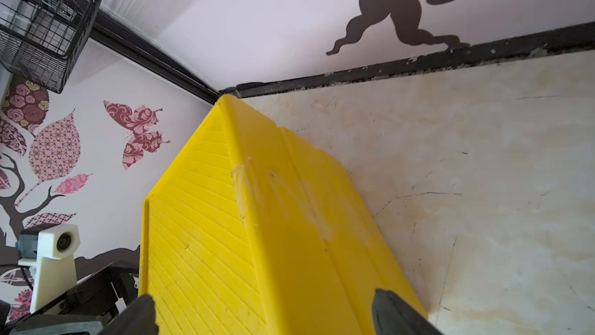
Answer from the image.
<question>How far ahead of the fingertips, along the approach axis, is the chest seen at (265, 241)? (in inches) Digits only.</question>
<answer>1.7</answer>
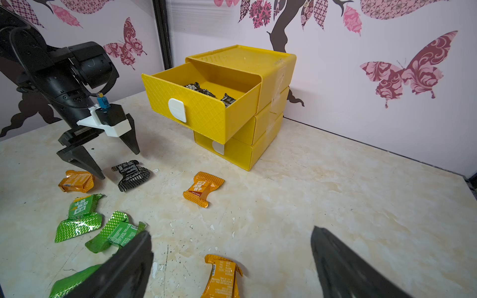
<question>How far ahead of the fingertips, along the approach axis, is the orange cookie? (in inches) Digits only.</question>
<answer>8.7</answer>
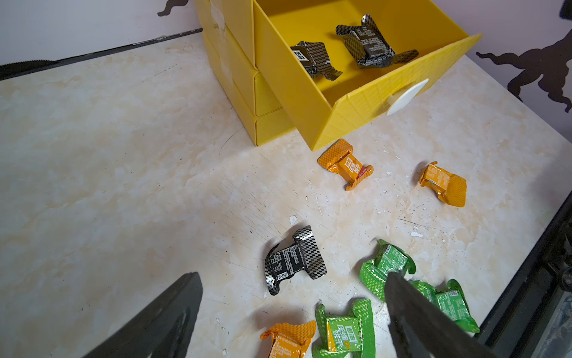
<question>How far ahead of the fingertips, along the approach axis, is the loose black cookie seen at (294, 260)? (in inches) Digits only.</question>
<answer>5.0</answer>
